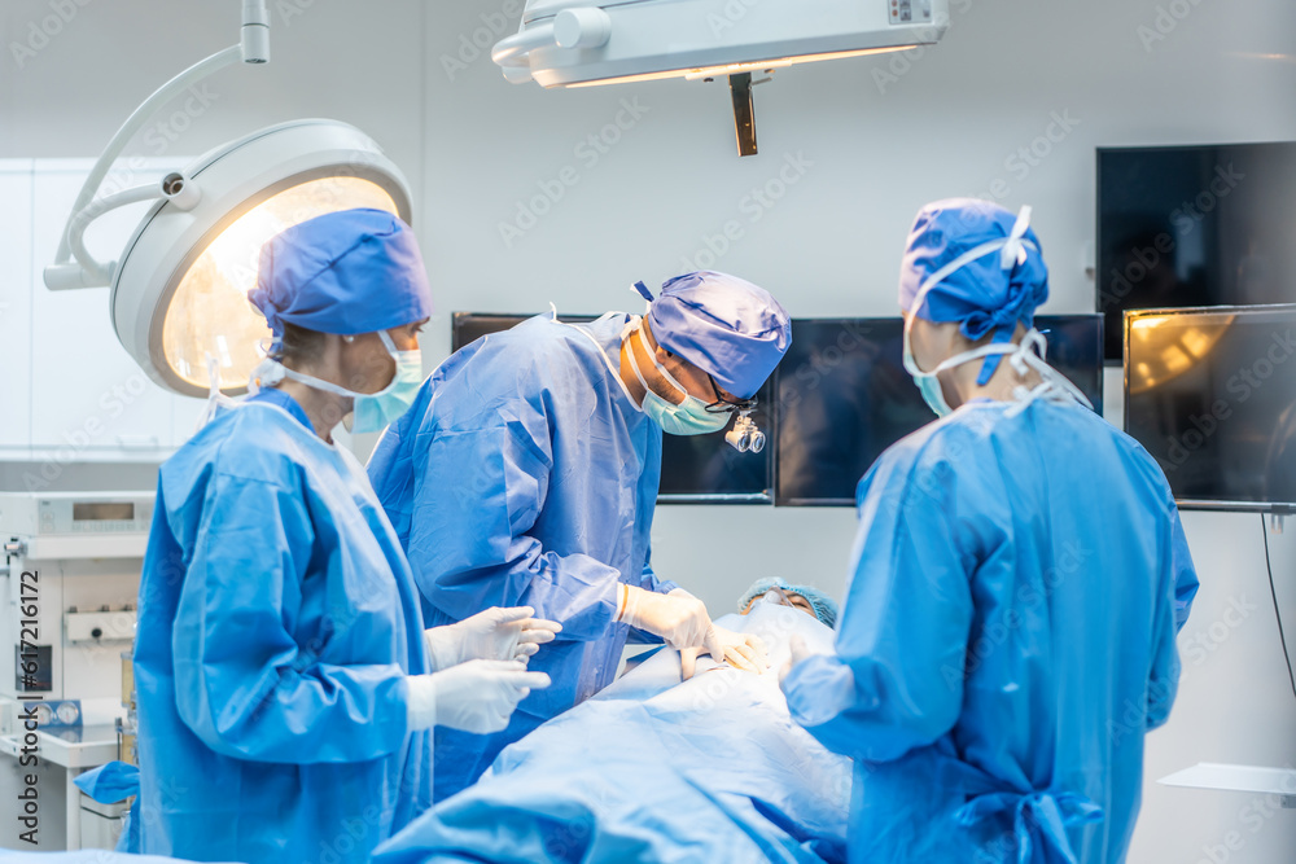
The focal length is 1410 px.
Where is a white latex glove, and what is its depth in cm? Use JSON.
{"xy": [471, 696], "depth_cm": 197.1}
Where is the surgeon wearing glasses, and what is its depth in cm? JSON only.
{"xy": [572, 482], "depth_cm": 238.5}
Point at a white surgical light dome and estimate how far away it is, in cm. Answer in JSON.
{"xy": [228, 241], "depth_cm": 225.7}
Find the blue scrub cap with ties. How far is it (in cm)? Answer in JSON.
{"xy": [342, 275], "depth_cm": 193.5}
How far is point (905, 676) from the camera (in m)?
1.722
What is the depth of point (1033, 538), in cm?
173.2
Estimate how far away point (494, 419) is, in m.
2.280
